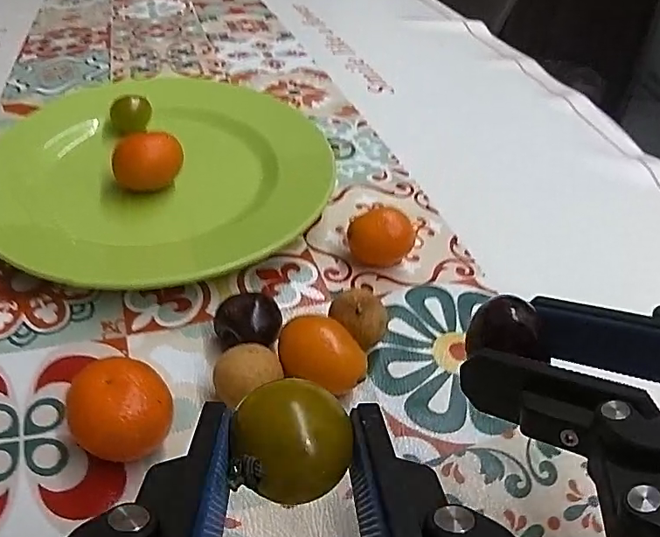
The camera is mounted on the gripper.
### Find a green plate. Give the pixel, then the depth in m.
[51, 222], 0.267 m

### distance from camera to the small green fruit at [128, 113]?
0.330 m

### How far off is the point at [628, 433] from whoever took this picture?
0.097 m

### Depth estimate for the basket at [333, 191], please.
I can't spot any basket.

### Which is nearer to the camera, would you say: the point at [54, 29] or the point at [208, 445]?
the point at [208, 445]

### At which pixel can you see a dark plum, and how far away, in m?
[502, 324], 0.149 m

